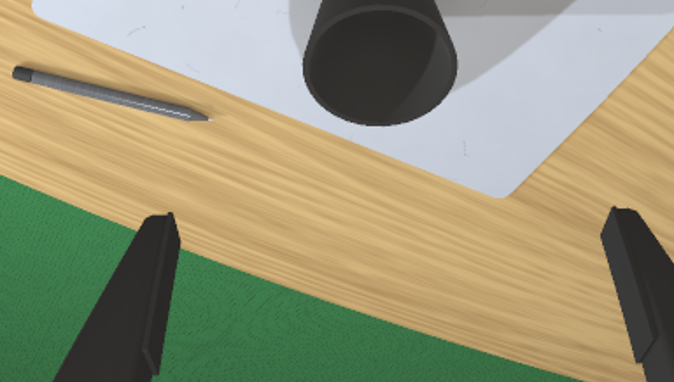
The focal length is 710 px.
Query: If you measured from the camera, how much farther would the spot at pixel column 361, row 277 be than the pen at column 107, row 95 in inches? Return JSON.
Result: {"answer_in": 6.2}
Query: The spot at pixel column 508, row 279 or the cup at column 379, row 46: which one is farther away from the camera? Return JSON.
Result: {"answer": "spot at pixel column 508, row 279"}
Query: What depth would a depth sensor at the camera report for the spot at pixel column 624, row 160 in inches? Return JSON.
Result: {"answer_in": 19.3}
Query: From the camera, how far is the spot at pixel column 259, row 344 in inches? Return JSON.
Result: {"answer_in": 100.8}
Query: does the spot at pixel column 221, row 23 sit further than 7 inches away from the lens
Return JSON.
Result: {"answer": true}
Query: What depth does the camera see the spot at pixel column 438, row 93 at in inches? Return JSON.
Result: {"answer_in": 13.6}
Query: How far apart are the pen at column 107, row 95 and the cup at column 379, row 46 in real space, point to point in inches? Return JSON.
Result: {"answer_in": 7.2}
